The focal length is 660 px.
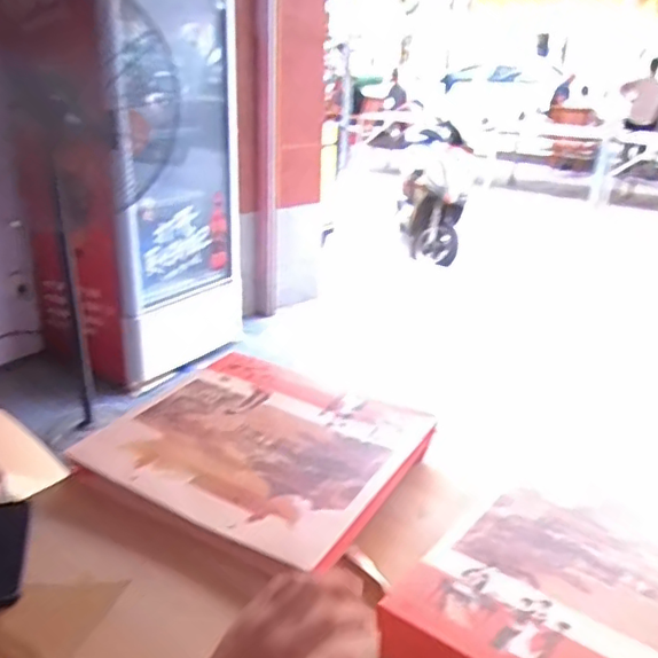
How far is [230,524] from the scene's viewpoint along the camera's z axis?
76.7cm

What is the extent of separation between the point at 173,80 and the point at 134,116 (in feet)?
0.679

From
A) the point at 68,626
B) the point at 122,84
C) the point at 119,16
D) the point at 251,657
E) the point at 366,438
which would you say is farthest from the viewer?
the point at 119,16

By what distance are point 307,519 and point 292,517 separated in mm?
19

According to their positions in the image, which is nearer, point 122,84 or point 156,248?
point 122,84

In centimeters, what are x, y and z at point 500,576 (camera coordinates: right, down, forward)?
(16.7, 24.1, 64.1)

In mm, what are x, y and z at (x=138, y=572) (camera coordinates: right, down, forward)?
(-208, 266, 718)

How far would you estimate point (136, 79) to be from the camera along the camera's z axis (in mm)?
2174

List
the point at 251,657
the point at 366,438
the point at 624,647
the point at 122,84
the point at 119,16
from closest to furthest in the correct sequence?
1. the point at 251,657
2. the point at 624,647
3. the point at 366,438
4. the point at 122,84
5. the point at 119,16

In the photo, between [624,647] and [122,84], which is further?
[122,84]

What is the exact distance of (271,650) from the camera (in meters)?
0.508

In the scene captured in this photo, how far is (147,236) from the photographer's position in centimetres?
262.1

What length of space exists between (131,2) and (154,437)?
2.274m

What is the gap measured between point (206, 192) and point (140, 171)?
0.478m

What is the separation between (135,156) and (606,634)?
221.5 centimetres

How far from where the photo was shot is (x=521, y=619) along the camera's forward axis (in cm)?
59.0

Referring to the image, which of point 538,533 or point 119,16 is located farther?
point 119,16

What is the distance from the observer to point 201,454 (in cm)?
88.1

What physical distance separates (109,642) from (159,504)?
183mm

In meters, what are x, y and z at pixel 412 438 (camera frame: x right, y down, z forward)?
(0.113, 0.148, 0.893)

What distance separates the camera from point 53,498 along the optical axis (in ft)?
2.644

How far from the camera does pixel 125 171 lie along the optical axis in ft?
7.796

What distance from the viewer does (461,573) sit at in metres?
0.640
